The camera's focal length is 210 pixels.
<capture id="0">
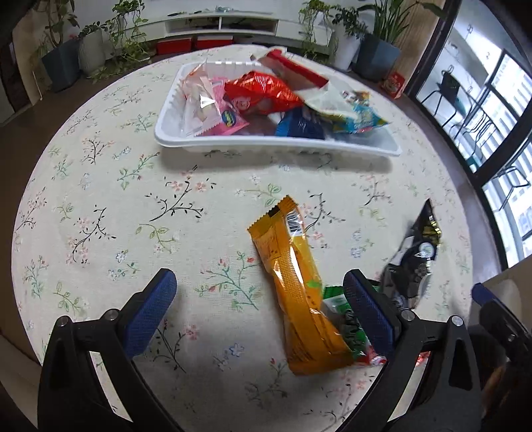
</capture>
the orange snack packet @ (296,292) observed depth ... 0.109 meters.
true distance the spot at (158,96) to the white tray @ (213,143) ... 0.161 meters.
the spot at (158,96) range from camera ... 0.221 meters.
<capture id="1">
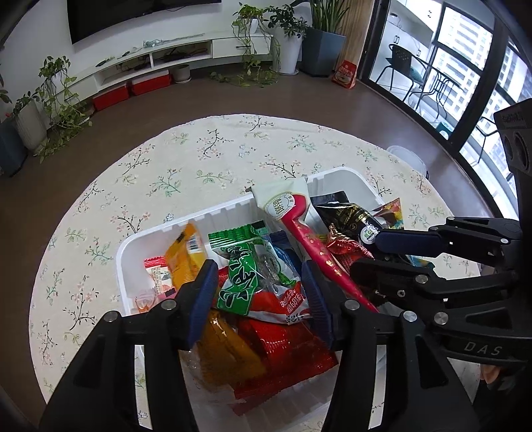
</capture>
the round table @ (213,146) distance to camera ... 0.258 meters.
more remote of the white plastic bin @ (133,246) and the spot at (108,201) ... The spot at (108,201).
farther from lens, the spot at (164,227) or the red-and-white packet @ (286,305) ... The spot at (164,227).
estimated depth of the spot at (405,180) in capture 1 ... 0.261 meters.
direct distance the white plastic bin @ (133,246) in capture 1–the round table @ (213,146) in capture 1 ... 0.164 meters.
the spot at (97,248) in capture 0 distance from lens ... 0.120 meters.
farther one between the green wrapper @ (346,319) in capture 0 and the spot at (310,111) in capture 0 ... The spot at (310,111) in capture 0.
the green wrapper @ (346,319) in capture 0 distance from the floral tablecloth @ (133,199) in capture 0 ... 0.180 meters.
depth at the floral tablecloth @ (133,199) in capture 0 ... 0.146 meters.
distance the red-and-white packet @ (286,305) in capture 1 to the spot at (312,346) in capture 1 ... 0.031 meters.
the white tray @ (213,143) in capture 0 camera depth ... 0.151 meters.
